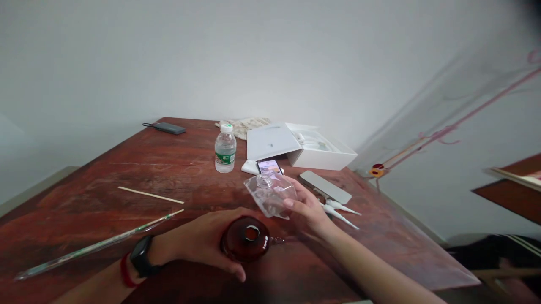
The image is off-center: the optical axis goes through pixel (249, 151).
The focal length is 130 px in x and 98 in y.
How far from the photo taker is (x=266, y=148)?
1.745 ft

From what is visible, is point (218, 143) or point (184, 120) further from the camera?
point (184, 120)

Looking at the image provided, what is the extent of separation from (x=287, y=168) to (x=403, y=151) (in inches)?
42.93

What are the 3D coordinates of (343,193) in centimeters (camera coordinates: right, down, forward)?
(29.5, 17.6, 41.6)

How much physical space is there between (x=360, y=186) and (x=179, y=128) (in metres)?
0.88

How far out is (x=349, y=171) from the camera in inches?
23.08

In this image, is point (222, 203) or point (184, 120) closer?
point (222, 203)

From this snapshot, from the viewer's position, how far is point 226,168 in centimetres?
46.1

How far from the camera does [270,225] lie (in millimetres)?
317

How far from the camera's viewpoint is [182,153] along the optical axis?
21.00 inches

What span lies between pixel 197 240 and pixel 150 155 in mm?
438

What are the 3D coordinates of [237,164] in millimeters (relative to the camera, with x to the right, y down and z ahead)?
(-49, 66, 518)

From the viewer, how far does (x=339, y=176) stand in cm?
53.6

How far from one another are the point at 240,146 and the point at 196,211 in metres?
0.39

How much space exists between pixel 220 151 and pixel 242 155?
18.1 cm

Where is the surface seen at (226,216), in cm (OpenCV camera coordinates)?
(-4.1, 15.1, 23.0)

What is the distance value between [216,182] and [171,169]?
0.543 feet

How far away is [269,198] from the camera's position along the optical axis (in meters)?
0.25

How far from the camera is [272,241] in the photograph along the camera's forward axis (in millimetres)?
296

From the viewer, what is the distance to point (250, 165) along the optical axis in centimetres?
47.2
